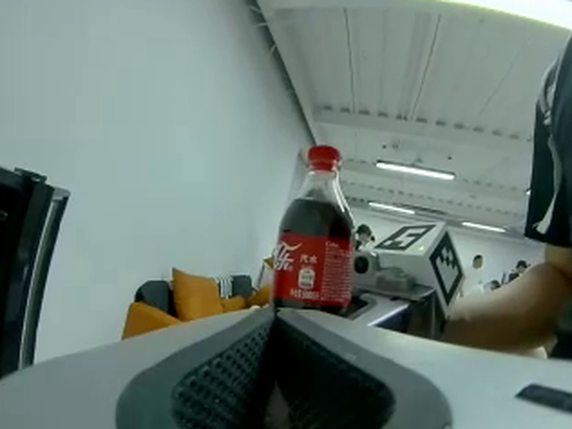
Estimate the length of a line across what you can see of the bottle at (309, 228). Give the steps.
True size ≈ 5.4 cm
Edge pixels: (280, 227), (352, 230)
Size in pixels = √((352 − 280)² + (230 − 227)²) = 72 px
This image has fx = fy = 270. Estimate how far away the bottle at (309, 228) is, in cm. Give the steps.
Depth = focal length × true size ÷ size in pixels = 270 × 5.4 ÷ 72 = 20.2 cm
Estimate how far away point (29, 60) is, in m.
0.708
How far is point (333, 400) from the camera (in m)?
0.072
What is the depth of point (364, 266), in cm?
25.3
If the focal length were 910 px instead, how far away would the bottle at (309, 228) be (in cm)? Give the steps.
Depth = focal length × true size ÷ size in pixels = 910 × 5.4 ÷ 72 = 68.2 cm
